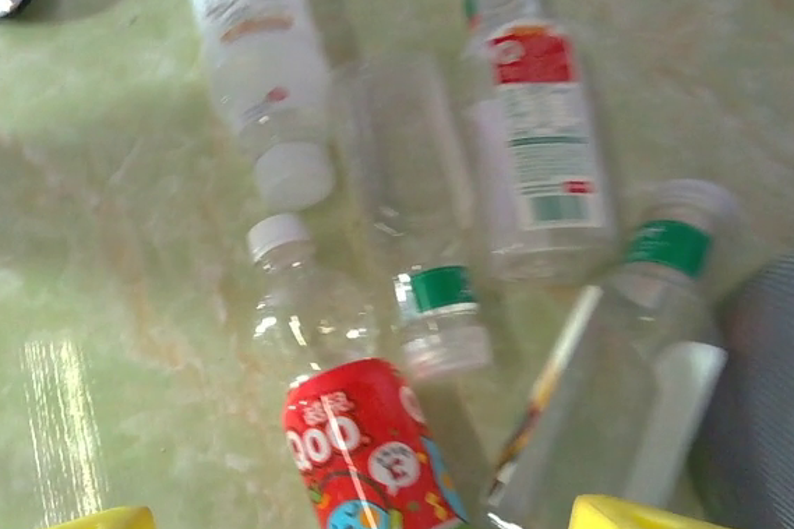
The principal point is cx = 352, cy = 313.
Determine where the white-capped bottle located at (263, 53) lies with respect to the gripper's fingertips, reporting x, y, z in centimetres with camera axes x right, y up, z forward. (-4.7, 16.6, 17.7)
